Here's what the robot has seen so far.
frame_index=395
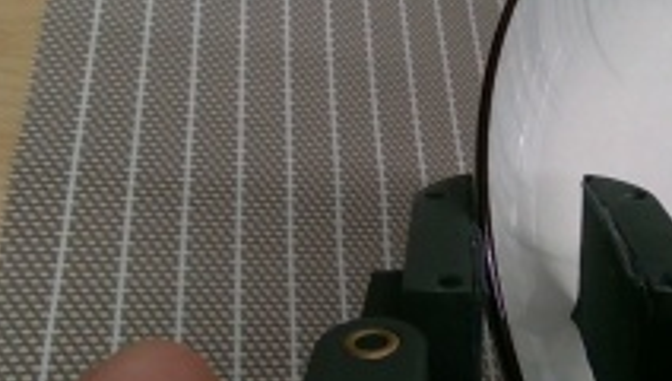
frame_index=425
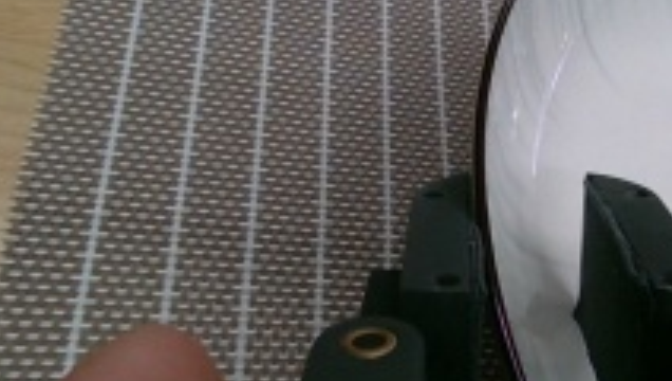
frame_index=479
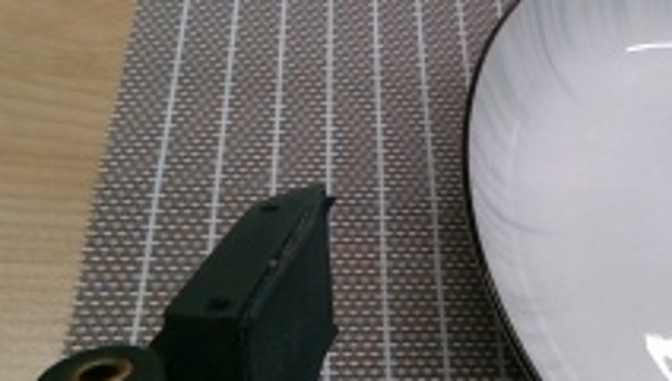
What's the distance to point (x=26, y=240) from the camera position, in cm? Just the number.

15.8

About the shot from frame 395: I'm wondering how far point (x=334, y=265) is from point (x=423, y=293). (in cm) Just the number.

10.7

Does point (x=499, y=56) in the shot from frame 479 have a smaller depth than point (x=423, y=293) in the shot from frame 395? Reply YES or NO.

NO

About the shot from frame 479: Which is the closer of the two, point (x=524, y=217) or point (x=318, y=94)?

point (x=524, y=217)

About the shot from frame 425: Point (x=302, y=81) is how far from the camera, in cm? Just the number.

14.8

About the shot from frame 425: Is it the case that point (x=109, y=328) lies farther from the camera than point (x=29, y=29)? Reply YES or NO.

NO

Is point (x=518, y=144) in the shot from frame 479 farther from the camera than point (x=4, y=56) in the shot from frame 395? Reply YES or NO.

NO

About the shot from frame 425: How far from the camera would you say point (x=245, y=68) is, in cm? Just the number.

14.6

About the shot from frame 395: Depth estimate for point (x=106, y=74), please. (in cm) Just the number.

19.4

